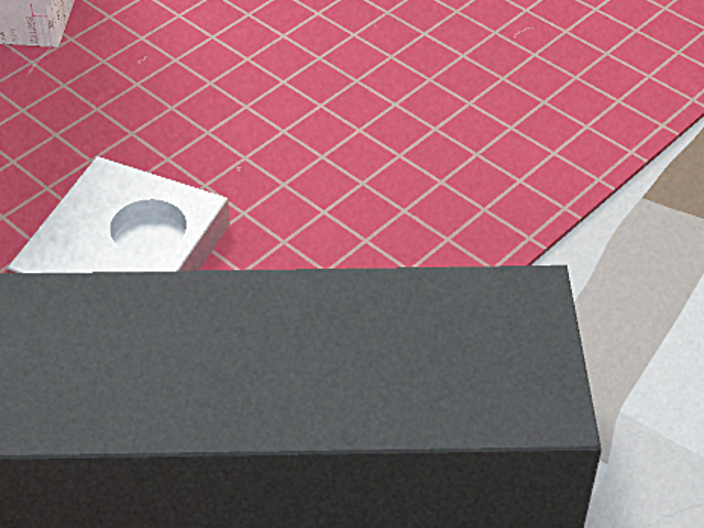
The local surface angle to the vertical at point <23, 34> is 0°.
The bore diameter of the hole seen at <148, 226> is 0.027 m.
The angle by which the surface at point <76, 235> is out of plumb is 90°.
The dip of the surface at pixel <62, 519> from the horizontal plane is 90°.
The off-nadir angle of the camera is 42°.
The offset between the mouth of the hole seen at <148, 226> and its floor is 0.008 m.
